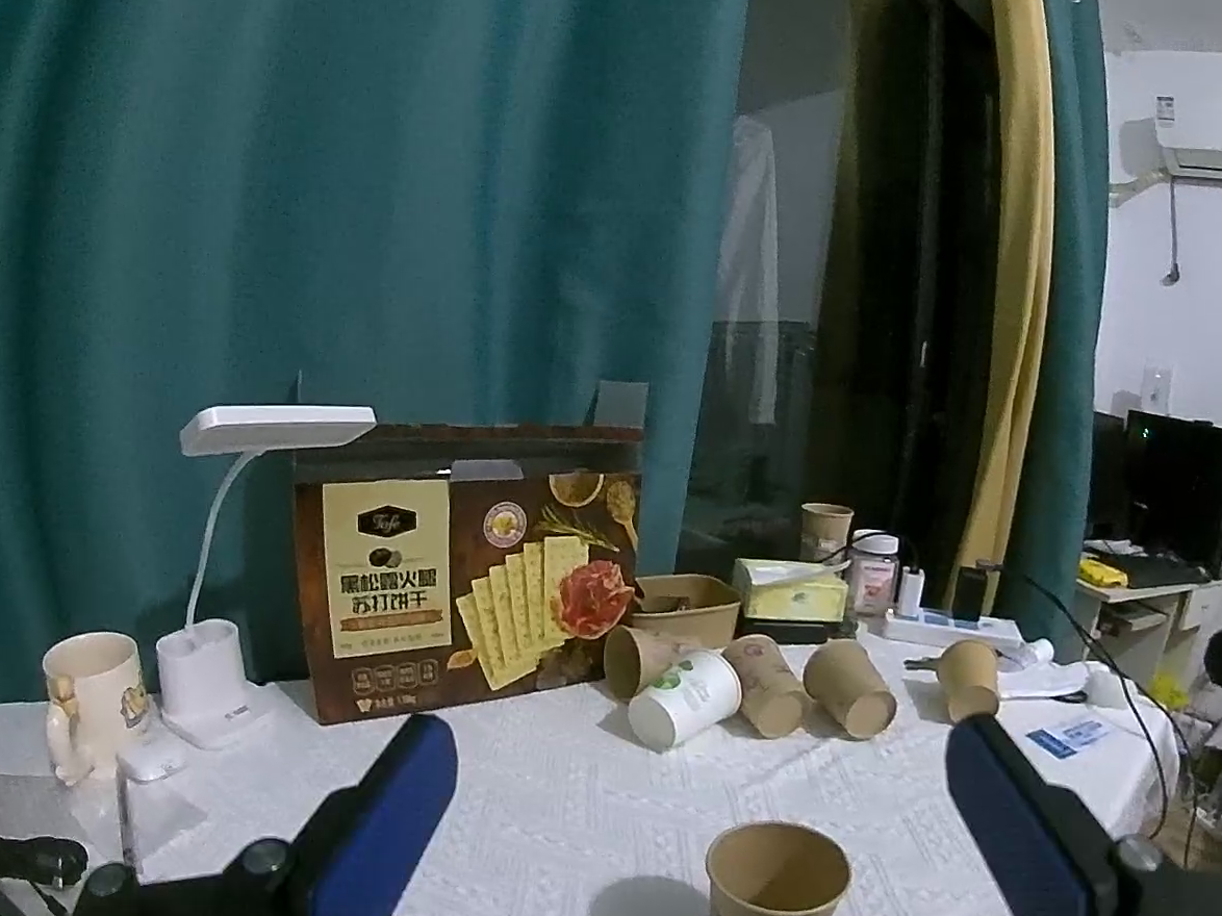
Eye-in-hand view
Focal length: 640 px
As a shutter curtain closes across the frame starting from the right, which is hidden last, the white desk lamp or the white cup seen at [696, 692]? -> the white desk lamp
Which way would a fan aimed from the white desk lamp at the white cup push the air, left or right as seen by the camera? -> right
